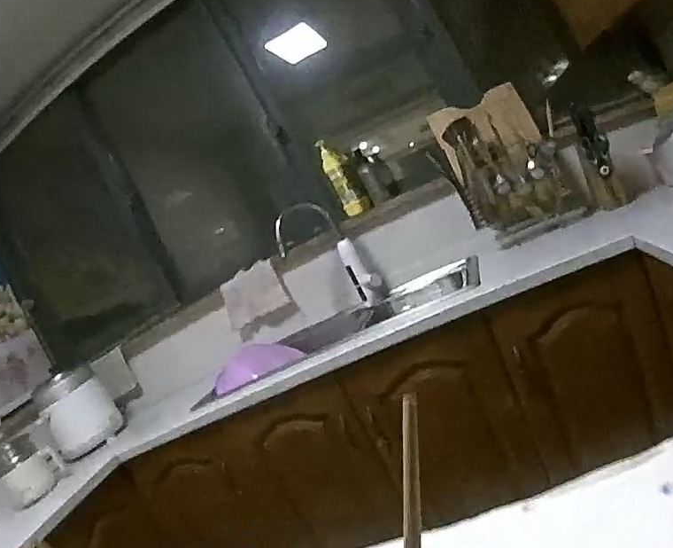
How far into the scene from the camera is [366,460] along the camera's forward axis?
1227 millimetres

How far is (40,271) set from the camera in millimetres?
2211

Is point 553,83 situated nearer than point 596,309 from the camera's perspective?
No

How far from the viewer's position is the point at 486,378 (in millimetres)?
1128

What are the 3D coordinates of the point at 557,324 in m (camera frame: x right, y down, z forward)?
(0.459, 0.089, 1.073)

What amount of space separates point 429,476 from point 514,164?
839 mm

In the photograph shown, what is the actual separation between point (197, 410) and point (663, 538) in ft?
4.075

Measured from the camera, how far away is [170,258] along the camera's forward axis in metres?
2.066

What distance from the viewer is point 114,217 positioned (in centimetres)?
209.6

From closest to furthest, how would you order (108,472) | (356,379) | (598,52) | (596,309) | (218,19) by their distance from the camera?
1. (596,309)
2. (356,379)
3. (108,472)
4. (598,52)
5. (218,19)

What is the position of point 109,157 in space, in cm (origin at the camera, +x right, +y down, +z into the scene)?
(-90.4, -51.2, 205.6)

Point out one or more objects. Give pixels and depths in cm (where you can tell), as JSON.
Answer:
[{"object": "dish rack", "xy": [519, 176], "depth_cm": 138.8}, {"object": "sink", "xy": [413, 292]}]

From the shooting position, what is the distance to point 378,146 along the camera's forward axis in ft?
5.920

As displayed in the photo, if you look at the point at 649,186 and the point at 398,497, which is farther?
the point at 649,186

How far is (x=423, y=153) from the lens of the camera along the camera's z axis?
1768mm

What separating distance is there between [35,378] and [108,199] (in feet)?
2.660

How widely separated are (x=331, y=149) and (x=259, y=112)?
366 millimetres

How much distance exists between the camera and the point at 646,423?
3.456 ft
